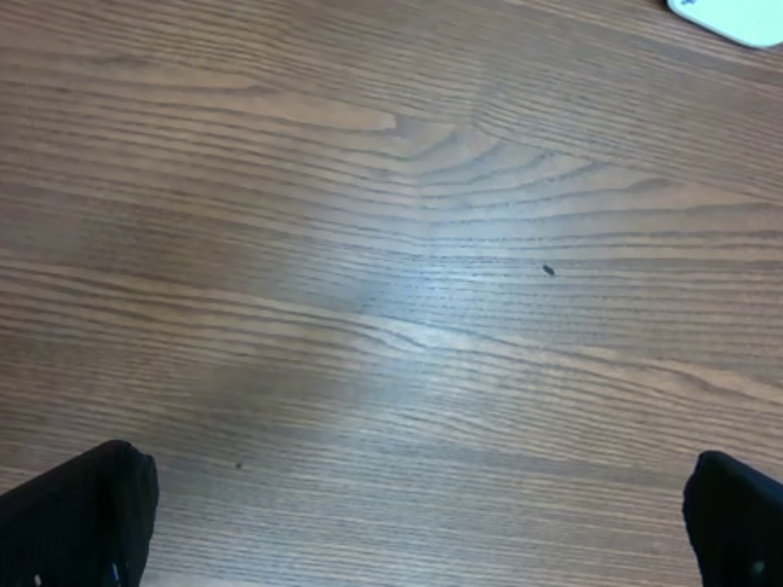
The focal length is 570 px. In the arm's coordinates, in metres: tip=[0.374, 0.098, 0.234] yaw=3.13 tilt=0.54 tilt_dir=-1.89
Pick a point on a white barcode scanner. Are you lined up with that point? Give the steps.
White barcode scanner: at (752, 0)
Spot straight below the gripper: (338, 355)
Gap right in the image ≈ 0.246 m
Gap up in the image ≈ 0.221 m
Image right, in the arm's axes = (cos(yaw), sin(yaw)) = (cos(3.13), sin(3.13)) = (-1.000, 0.012)
Image up, in the arm's axes = (-sin(yaw), cos(yaw)) = (-0.012, -1.000)
Move = gap right × image right + gap up × image up = 0.246 × (-1.000, 0.012) + 0.221 × (-0.012, -1.000) = (-0.249, -0.218) m
Target = tip + move = (0.374, 0.098) + (-0.249, -0.218) = (0.125, -0.120) m
Distance to move = √((-0.249)² + (-0.218)²) = 0.331 m
Lined up (within 0.02 m)? 0.331 ≥ 0.02, so no
